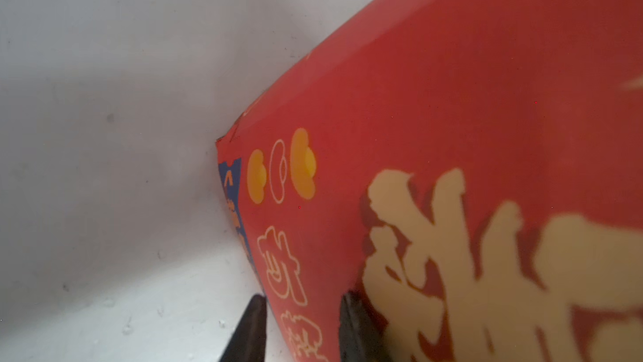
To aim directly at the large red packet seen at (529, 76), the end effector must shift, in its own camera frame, up.
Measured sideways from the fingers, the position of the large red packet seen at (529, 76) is 3.8 centimetres right.
